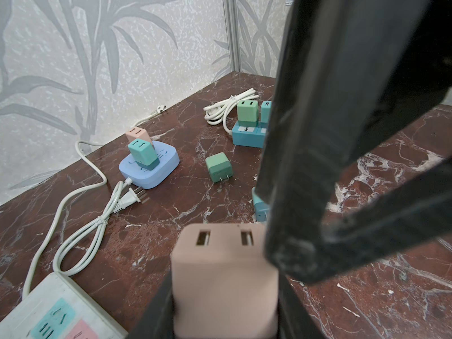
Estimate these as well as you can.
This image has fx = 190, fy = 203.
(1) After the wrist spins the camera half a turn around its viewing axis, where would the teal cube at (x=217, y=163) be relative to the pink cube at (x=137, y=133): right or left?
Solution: Left.
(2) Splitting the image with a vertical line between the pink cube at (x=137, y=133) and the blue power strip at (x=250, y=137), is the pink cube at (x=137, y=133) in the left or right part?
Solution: Left.
